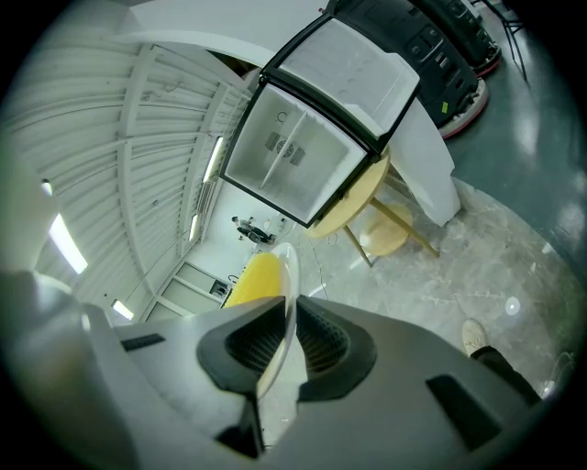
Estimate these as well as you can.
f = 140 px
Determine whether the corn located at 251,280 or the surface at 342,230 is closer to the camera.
corn located at 251,280

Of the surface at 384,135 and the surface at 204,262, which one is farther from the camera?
surface at 204,262

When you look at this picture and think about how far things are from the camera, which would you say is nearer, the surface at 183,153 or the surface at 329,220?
surface at 329,220

